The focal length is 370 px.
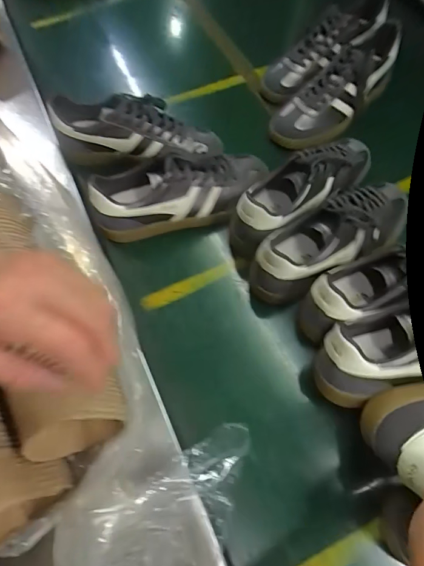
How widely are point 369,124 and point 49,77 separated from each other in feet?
2.33

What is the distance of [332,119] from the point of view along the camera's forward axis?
24.17 inches

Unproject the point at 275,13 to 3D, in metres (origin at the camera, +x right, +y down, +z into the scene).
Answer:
(0.186, -0.798, 1.089)

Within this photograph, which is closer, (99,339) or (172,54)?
(99,339)

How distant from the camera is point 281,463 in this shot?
424 mm

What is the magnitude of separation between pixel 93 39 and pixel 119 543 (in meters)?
0.90

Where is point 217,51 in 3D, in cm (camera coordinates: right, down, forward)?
(1.6, -70.8, 112.3)

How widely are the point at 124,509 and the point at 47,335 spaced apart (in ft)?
0.66

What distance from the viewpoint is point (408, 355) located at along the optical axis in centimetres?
37.9

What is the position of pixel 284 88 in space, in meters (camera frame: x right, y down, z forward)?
(0.127, -0.343, 0.650)

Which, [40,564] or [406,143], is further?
[406,143]

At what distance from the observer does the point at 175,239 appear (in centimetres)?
58.7

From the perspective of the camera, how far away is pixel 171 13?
0.92m

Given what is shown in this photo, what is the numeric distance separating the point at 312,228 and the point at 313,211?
0.095ft

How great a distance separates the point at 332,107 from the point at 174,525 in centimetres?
62.2

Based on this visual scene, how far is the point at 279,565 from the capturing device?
371 mm

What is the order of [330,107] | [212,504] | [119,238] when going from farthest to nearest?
[330,107] → [119,238] → [212,504]

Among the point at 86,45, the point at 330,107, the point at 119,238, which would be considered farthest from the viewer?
the point at 86,45

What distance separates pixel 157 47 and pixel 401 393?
1096 millimetres

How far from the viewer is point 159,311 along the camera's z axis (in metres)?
0.50

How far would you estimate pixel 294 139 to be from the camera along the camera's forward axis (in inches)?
24.13

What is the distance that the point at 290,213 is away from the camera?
49.5 centimetres

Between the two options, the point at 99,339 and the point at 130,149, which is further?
the point at 130,149
